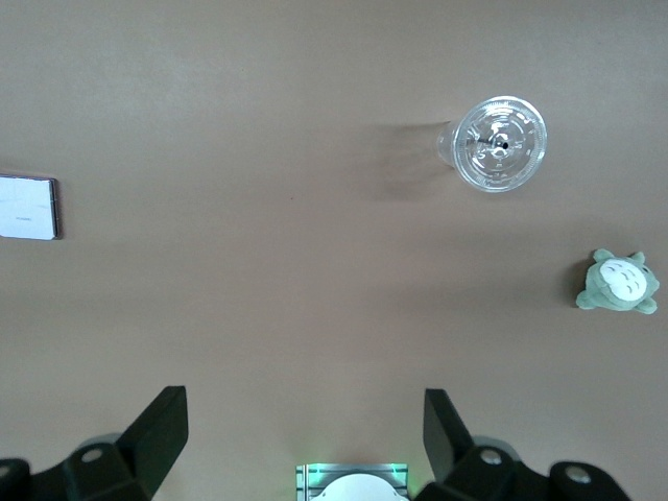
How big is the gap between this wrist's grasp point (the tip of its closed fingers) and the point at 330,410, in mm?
549

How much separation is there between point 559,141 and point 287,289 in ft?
1.46

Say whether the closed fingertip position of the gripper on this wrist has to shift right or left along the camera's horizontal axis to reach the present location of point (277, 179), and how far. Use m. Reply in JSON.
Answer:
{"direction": "left", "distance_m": 0.072}

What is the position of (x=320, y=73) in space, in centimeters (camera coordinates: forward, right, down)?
(53.0, -2.1, -23.5)

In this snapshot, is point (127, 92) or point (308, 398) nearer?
point (127, 92)

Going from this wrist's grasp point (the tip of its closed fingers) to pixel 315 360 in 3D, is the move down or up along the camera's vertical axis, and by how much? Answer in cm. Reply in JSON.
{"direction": "down", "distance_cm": 11.4}

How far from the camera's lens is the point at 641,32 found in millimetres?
528

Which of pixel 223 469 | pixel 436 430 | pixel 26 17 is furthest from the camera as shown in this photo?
pixel 223 469

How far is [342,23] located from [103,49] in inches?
12.20

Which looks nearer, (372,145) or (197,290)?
(372,145)

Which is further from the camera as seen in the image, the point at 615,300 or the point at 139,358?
the point at 139,358

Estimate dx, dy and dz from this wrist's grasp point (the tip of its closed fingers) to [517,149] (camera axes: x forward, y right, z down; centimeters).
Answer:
(26.1, 20.2, -16.8)

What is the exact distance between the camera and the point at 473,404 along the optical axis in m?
0.68

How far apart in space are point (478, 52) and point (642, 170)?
29.7 centimetres

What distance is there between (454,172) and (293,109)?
24.0 cm

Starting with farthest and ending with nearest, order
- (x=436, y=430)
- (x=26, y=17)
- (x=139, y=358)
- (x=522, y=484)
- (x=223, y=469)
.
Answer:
(x=223, y=469)
(x=139, y=358)
(x=26, y=17)
(x=436, y=430)
(x=522, y=484)

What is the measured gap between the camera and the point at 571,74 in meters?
0.54

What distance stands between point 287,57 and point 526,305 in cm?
50.5

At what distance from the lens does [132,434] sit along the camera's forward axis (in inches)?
4.56

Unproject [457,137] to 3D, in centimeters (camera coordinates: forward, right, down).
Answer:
(42.4, 12.7, -12.1)

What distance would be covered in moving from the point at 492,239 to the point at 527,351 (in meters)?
0.20

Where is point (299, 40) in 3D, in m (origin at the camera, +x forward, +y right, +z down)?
(0.519, -0.049, -0.274)

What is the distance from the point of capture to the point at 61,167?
55.4 centimetres

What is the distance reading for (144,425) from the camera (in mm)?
121

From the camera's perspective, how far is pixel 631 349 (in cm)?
65.6

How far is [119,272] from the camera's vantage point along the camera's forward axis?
1.962 feet

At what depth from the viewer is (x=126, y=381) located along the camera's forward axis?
25.52 inches
